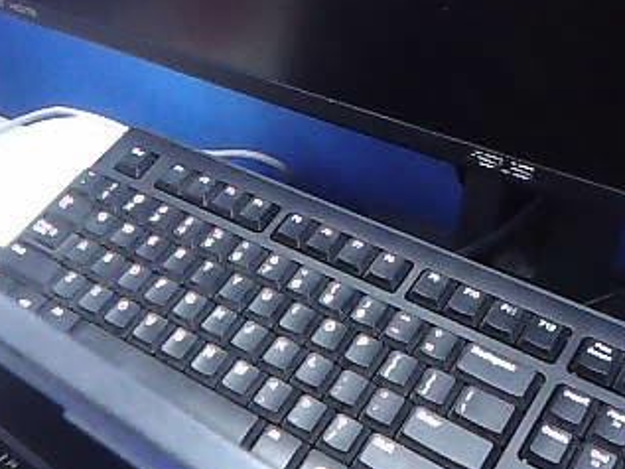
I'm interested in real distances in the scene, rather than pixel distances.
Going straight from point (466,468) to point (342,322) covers 9.3 cm.
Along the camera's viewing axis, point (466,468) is 35.8 cm out.
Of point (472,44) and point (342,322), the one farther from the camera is point (342,322).
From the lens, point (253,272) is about 44.5 cm away.
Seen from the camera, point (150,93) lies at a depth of 67.6 cm.
